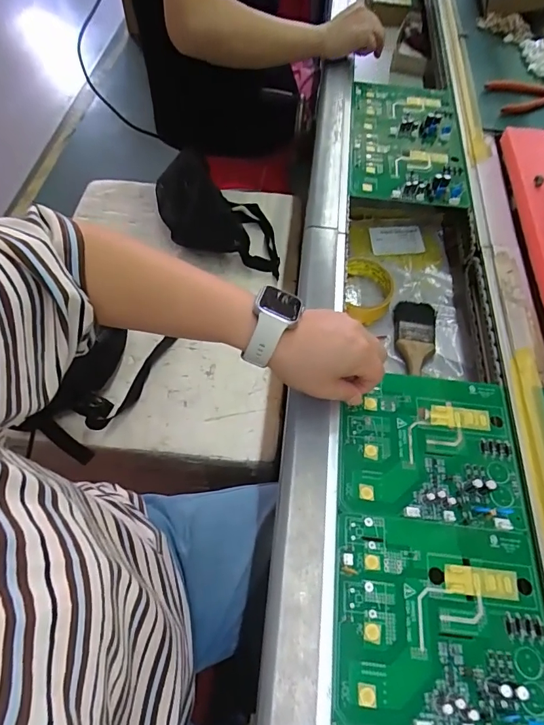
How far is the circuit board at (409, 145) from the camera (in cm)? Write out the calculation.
Endpoints: (409, 86), (409, 204)
Physical size: about 17.3 cm
Apparent size = 204 - 86 = 118 px
Focal length: about 430 px
Depth = focal length * physical size / apparent size = 430 * 17.3 / 118 = 63.0 cm
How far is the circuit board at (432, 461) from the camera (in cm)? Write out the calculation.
Endpoints: (339, 452), (515, 452)
Physical size: about 16.1 cm
Apparent size = 515 - 339 = 176 px
Depth = focal length * physical size / apparent size = 430 * 16.1 / 176 = 39.3 cm
